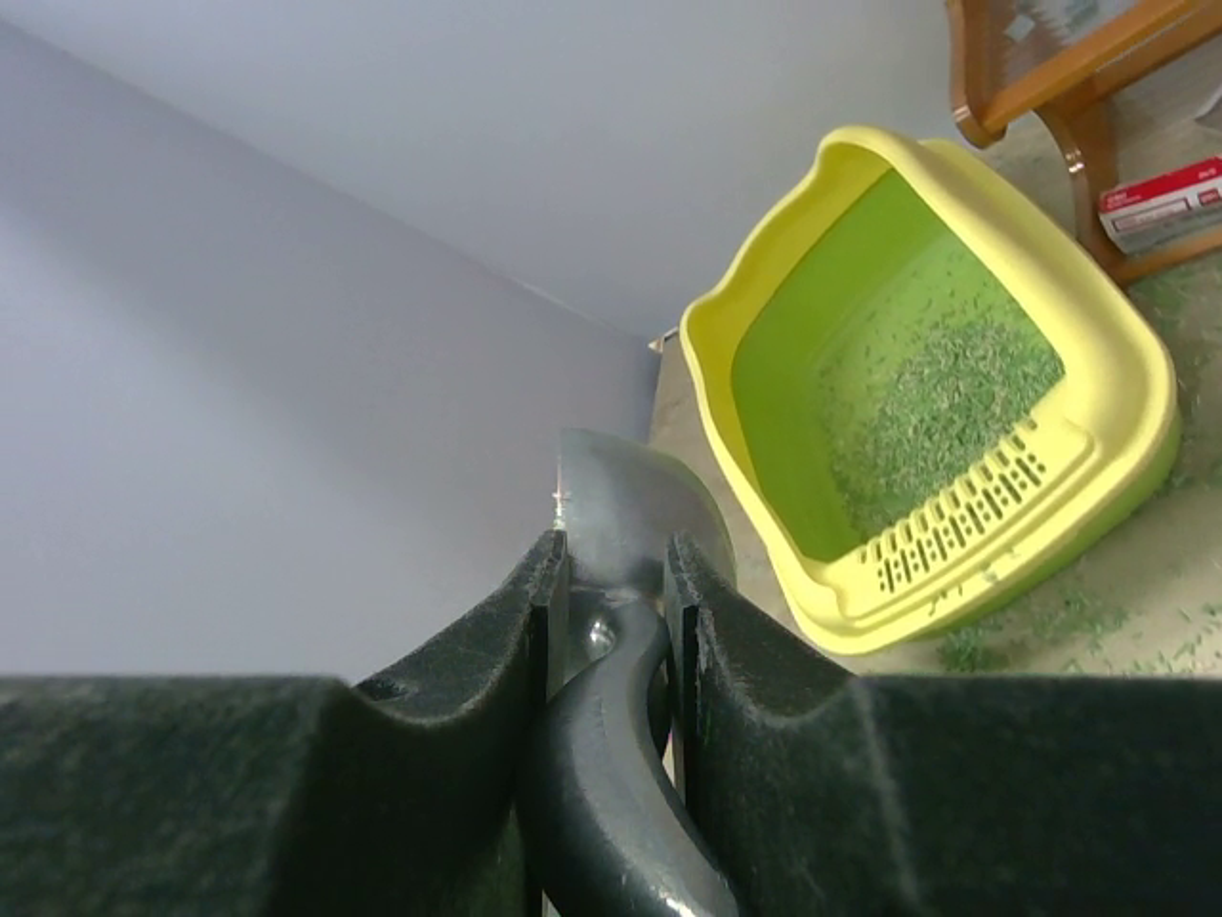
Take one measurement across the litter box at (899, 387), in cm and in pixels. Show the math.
True size: about 26.6 cm
Edges: (745, 511), (1076, 246)
Apparent size = sqrt((1076 - 745)^2 + (511 - 246)^2) = 424 px
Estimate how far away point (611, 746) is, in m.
0.084
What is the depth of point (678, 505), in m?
0.164
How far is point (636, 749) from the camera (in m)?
0.085
